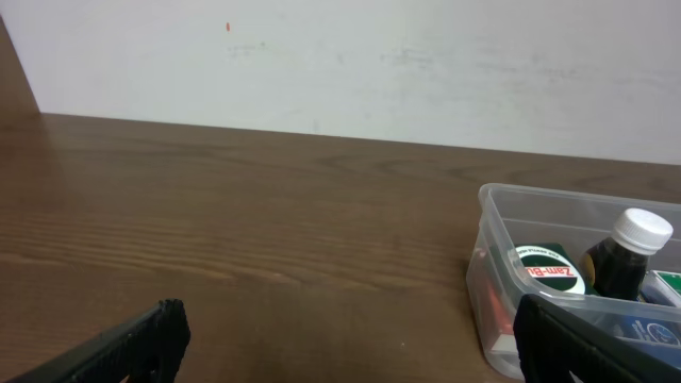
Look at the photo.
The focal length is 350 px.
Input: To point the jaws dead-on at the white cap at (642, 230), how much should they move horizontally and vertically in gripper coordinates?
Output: 20.5 cm right / 5.4 cm down
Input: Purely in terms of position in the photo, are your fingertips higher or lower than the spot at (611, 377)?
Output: higher
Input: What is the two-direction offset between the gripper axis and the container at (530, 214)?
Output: 17.0 cm right / 8.3 cm down
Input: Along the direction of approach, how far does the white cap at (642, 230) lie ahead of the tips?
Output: around 12.8 cm
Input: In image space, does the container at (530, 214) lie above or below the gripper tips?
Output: above
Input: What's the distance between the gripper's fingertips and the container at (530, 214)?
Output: around 27.6 cm
